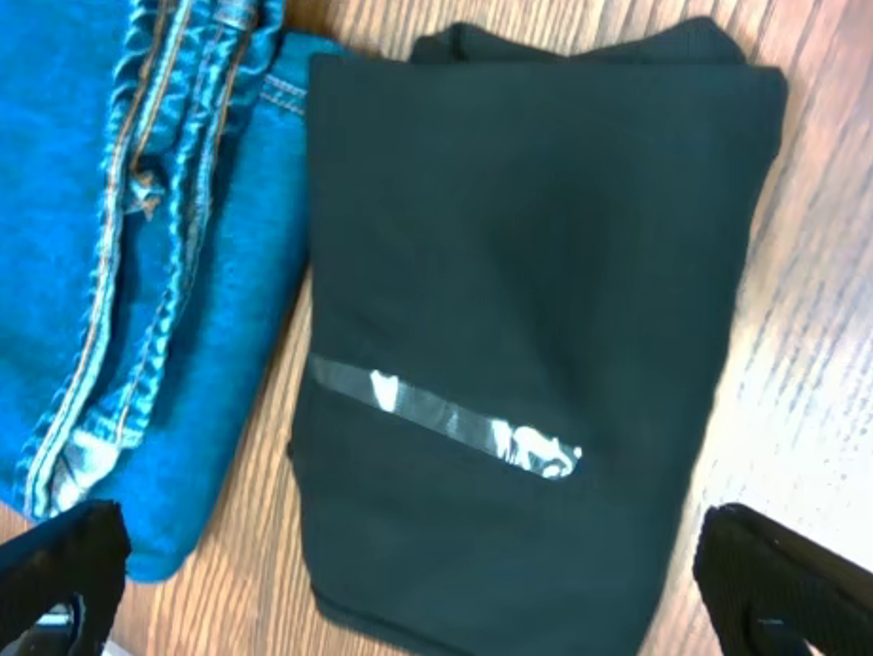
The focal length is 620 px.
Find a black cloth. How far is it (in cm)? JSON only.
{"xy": [538, 181], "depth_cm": 19.4}
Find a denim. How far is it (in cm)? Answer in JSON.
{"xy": [93, 249], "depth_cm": 28.0}
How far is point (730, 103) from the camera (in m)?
0.171
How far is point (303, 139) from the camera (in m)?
0.244
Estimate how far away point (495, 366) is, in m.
0.212
